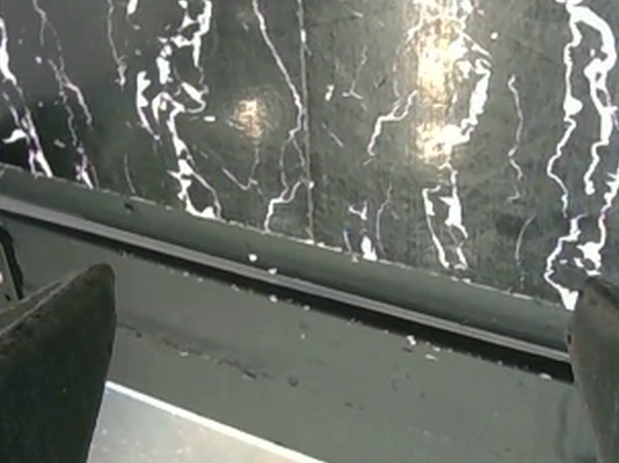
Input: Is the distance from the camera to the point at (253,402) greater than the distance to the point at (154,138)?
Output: yes
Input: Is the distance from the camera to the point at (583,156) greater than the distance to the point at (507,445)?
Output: no
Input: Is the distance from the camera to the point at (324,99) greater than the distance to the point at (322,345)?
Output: no
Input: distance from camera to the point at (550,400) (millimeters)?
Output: around 405 mm
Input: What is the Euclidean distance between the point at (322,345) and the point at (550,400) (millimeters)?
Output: around 131 mm
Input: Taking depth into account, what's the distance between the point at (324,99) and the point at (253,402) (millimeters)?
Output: around 227 mm
